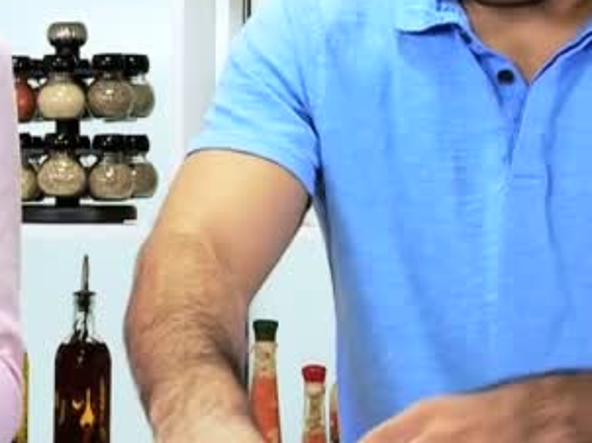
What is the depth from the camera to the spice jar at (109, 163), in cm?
310.7
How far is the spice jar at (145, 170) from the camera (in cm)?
312.1
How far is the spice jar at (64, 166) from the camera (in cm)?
311.9
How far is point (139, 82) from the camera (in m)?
3.13
